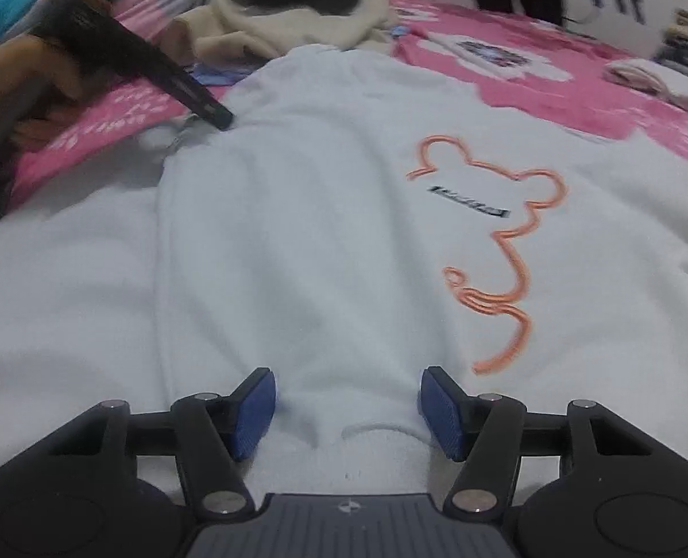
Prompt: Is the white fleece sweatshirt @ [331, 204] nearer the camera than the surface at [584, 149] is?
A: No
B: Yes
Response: B

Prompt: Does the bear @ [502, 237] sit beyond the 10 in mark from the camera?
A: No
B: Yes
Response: A

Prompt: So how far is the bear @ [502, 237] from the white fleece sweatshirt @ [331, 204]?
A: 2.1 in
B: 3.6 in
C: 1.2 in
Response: B

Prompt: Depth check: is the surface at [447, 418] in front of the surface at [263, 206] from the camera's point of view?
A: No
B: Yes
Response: B

